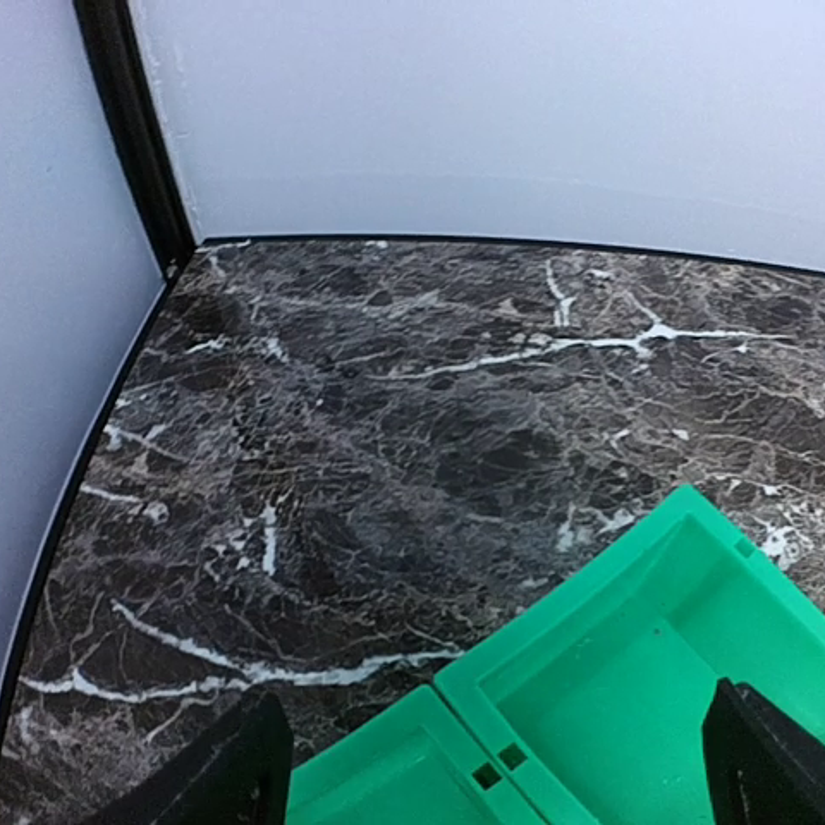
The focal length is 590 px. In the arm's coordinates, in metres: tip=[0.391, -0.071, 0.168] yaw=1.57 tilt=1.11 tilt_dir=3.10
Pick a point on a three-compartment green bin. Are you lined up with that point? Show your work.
Three-compartment green bin: at (581, 700)
Where the gripper would land, going straight down: (482, 767)
Offset right in the picture ≈ 0.046 m
Offset up in the picture ≈ 0.035 m
Picture right, in the arm's axes = (cos(yaw), sin(yaw)) = (cos(1.57), sin(1.57)) = (0.001, 1.000)
Picture up, in the arm's axes = (-sin(yaw), cos(yaw)) = (-1.000, 0.001)
Move = offset right · picture right + offset up · picture up = 0.046 · (0.001, 1.000) + 0.035 · (-1.000, 0.001) = (-0.035, 0.046) m
Goal = tip + move = (0.391, -0.071) + (-0.035, 0.046) = (0.356, -0.025) m
Distance to move = √((-0.035)² + 0.046²) = 0.058 m
Lined up (within 0.02 m)? 0.058 ≥ 0.02, so no
